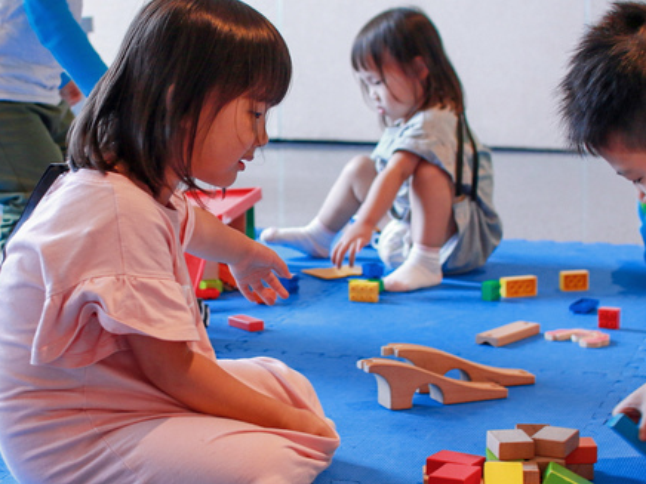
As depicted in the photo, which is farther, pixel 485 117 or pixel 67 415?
pixel 485 117

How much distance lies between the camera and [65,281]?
39.3 inches

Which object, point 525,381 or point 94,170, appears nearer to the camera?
point 94,170

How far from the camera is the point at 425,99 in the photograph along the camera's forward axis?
2.17 meters

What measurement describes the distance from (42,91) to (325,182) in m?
1.35

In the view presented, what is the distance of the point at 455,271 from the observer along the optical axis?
2.17 metres

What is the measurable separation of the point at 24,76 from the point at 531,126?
2335 millimetres

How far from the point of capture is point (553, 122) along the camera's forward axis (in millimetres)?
3819

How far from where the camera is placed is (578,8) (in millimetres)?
3782

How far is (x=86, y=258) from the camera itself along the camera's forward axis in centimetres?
100

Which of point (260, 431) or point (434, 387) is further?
point (434, 387)

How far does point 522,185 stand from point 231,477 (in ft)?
7.59

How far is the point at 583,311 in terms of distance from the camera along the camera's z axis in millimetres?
1854

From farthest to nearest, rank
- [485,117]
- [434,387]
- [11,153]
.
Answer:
[485,117] → [11,153] → [434,387]

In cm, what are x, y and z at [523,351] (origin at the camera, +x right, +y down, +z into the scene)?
(30, 16, 164)

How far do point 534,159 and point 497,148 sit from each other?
0.26 m

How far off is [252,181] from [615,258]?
1.33 metres

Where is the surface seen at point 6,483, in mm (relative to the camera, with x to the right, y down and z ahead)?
(-342, 262, 1133)

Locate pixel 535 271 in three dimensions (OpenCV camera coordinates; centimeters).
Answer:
(42, 6, 218)

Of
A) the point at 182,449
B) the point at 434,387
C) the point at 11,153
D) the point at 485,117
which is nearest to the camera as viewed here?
the point at 182,449

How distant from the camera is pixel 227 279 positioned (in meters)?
2.04

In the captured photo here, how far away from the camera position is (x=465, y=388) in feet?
4.62

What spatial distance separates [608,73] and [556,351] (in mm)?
727
